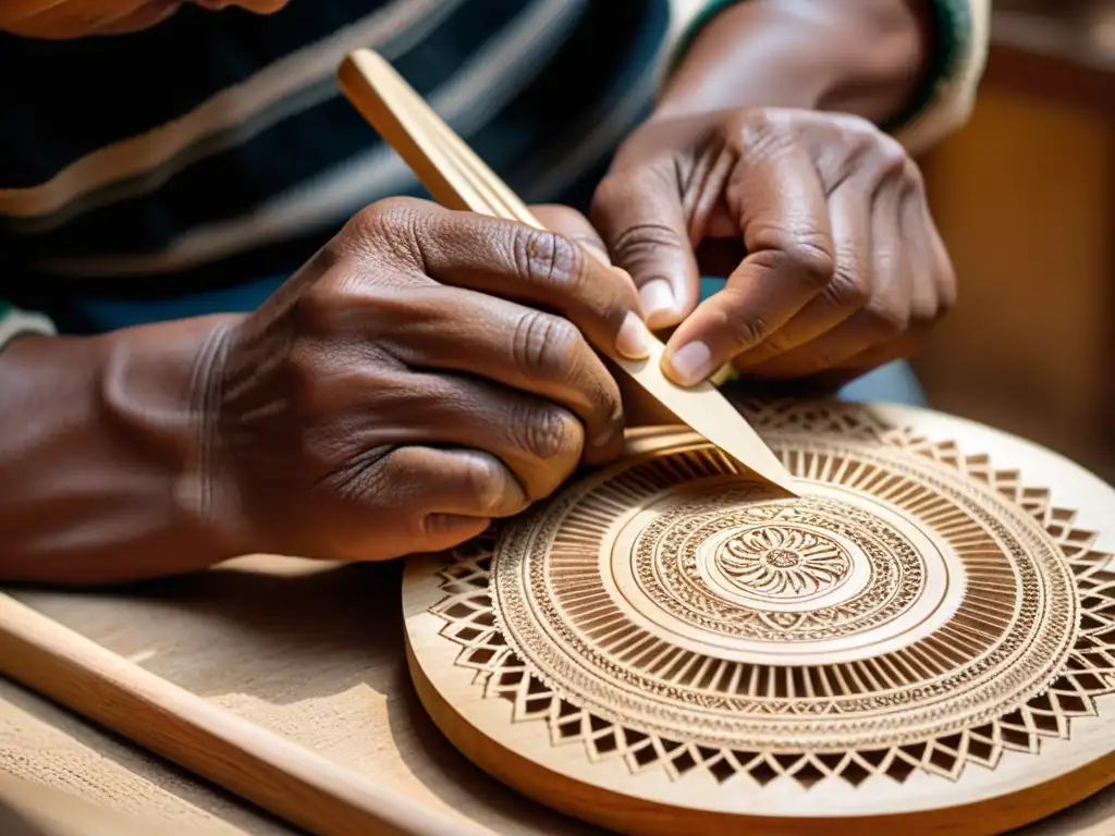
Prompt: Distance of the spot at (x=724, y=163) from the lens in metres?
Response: 0.531 meters

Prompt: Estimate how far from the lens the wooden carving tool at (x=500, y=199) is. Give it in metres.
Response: 0.516 meters

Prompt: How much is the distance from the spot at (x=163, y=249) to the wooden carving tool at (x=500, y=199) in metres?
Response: 0.125 meters

